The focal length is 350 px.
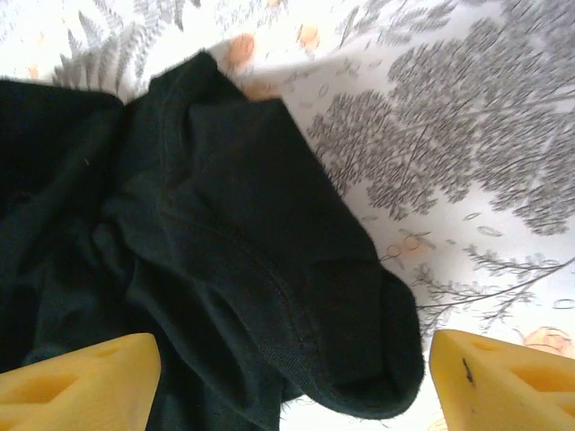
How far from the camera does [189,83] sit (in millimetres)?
178

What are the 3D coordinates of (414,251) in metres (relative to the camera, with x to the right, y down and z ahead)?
(0.058, 0.017, 0.164)

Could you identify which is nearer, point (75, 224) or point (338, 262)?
point (338, 262)

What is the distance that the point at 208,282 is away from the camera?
14.4 centimetres

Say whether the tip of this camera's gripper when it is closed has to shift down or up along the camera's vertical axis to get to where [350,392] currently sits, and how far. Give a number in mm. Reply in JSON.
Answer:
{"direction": "down", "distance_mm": 21}

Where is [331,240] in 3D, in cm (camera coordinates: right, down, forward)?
(1.7, 1.0, 14.3)

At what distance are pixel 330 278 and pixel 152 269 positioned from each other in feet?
0.358

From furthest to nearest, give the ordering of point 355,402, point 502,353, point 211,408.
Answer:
point 211,408, point 355,402, point 502,353

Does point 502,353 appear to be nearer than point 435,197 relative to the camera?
Yes

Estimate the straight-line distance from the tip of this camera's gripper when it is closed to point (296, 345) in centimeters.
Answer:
3.1

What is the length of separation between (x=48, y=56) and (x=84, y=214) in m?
0.179

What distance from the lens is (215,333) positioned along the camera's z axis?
0.524 feet

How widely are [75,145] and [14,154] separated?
0.101 feet

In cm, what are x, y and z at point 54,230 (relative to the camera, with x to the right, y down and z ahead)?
(-13.2, 0.8, 19.4)

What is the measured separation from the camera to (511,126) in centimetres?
15.3

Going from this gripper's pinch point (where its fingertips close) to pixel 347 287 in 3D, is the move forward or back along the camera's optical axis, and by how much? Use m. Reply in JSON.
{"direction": "forward", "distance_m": 0.039}

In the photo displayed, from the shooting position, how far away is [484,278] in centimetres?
15.1

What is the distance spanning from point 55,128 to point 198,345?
157 millimetres

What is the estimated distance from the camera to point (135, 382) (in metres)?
0.079

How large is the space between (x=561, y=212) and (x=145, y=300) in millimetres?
194

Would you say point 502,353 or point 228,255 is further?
point 228,255

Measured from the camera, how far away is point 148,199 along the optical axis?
212 mm

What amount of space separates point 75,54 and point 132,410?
301 millimetres

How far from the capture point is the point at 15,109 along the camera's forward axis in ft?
0.631

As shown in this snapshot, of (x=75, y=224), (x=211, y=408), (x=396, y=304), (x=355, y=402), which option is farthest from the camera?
(x=75, y=224)

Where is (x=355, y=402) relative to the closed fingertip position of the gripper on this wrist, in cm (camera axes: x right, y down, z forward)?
(1.9, 2.3, 1.6)

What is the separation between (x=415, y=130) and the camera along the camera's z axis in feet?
0.556
